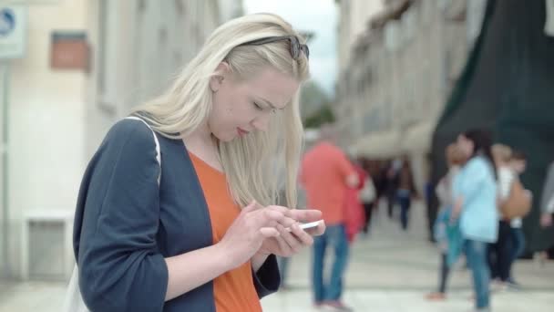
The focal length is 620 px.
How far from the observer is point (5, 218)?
6344 millimetres

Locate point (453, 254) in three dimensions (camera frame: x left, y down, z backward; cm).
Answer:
(-165, 92, -583)

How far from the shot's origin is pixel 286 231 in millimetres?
1312

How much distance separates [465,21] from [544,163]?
10.7 metres

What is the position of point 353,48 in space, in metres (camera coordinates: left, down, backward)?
(-5.27, -7.33, -42.69)

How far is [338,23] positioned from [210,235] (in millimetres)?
47001

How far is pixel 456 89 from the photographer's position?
9523mm

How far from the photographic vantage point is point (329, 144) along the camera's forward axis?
595 cm

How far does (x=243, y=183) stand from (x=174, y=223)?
0.29 meters

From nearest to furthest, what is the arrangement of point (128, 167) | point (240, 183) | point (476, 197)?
point (128, 167) < point (240, 183) < point (476, 197)

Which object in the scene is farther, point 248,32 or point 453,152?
point 453,152

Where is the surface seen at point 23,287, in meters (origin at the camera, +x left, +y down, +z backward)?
(2.47, 1.28, -6.08)

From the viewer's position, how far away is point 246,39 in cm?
135

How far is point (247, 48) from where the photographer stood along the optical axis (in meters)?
1.35

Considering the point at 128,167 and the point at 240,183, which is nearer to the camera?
the point at 128,167

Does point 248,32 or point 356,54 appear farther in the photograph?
point 356,54

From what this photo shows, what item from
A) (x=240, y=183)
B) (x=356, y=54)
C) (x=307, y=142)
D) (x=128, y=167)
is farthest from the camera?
(x=356, y=54)

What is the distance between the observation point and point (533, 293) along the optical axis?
6754 millimetres

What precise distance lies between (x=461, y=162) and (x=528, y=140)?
259 centimetres

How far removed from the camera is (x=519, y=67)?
8258mm

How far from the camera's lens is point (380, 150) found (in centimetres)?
3197

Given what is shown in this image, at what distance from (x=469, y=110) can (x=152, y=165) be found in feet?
27.7

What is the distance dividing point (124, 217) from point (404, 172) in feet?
43.2
